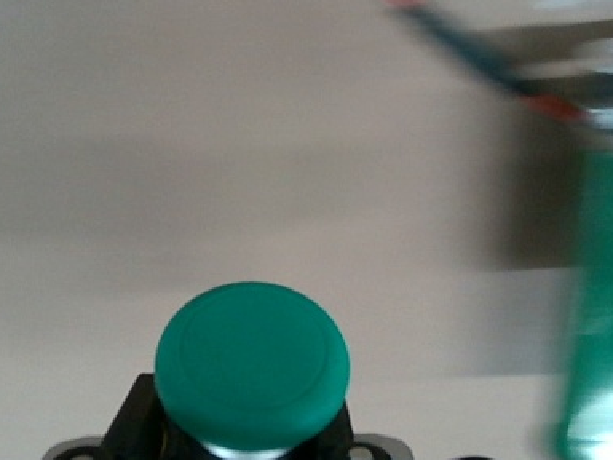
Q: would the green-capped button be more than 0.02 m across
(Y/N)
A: Y.
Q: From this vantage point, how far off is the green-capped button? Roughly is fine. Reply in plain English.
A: It's about 0.12 m away.
